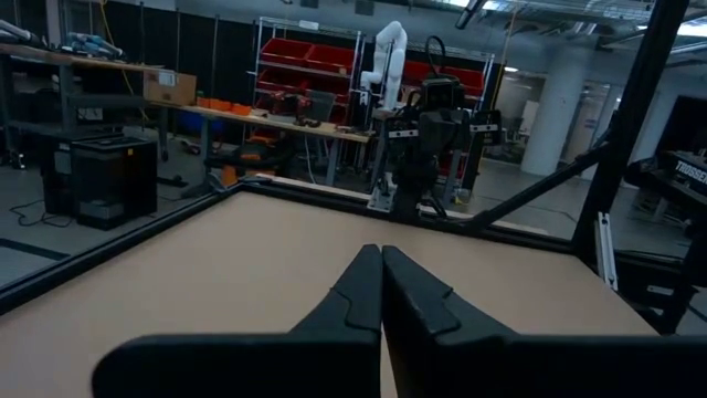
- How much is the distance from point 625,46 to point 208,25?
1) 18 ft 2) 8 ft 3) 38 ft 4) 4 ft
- 1
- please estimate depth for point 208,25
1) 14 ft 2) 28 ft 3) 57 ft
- 1
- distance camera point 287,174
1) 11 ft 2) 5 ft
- 1
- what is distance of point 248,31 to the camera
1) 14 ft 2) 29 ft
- 1
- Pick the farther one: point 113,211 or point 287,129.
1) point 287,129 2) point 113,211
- 1
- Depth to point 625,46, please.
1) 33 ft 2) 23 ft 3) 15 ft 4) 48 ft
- 3
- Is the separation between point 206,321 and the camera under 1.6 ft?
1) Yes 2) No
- 1
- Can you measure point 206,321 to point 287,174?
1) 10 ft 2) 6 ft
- 1
